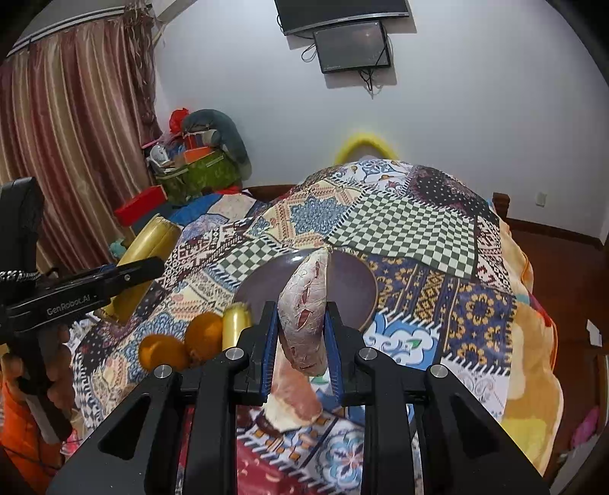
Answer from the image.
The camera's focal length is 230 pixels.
Prompt: How far would I have to move to get from point [458, 330] to point [282, 285] in a straight line? Give it in m. Tell me briefly.
Response: Roughly 0.25m.

Prompt: Range to point [195, 304]? Give it in m. Tell me briefly.
Response: 0.33m, roughly.

Prompt: distance camera the plate
Give it in m. Tell me briefly.
Response: Roughly 0.30m.

